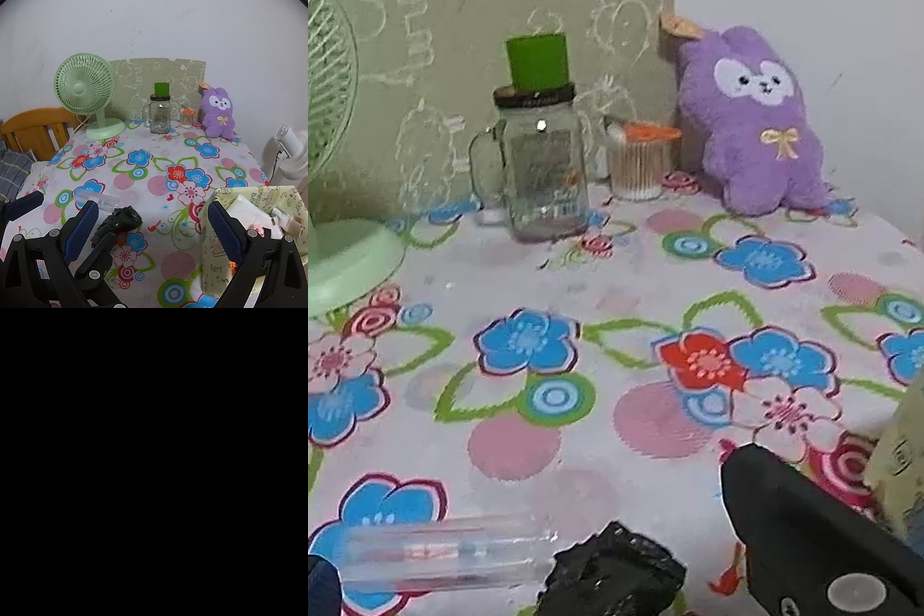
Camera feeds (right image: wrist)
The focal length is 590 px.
Operator: how far away is the point at column 916, row 206 from the camera in this shot
Options: 0.825 metres | 0.384 metres
Robot: 0.825 metres
Operator: between the point at column 482, row 59 and the point at column 851, row 282 which is further from camera
Options: the point at column 482, row 59 | the point at column 851, row 282
Robot: the point at column 482, row 59
Operator: What depth does the camera see the flowered table @ column 796, row 228 at?
Options: 0.548 metres | 0.228 metres | 0.354 metres
Robot: 0.548 metres
Operator: Guess how far the point at column 831, row 428 is from the lens.
Options: 0.117 metres | 0.324 metres | 0.540 metres | 0.195 metres
Robot: 0.324 metres
Operator: depth from camera for the point at column 317, row 385
Options: 0.525 metres | 0.374 metres | 0.738 metres | 0.266 metres
Robot: 0.374 metres
Operator: what depth is the point at column 575, row 265 at
Options: 1.005 metres | 0.498 metres | 0.246 metres | 2.032 metres
Robot: 0.498 metres
Operator: Find the depth of the point at column 534, row 375.
Options: 0.739 metres | 0.372 metres
Robot: 0.372 metres
Operator: Compute the norm of the vector from the flowered table @ column 796, row 228 to the point at column 575, row 265.
Options: 0.218 metres | 0.131 metres | 0.364 metres | 0.078 metres
Robot: 0.218 metres
